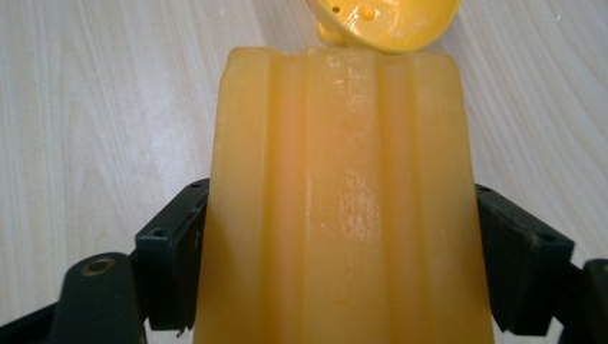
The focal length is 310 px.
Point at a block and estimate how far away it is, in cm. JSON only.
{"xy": [344, 208], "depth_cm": 7.6}
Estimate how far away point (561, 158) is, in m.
0.18
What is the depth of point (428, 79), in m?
0.09
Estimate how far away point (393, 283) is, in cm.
7.3
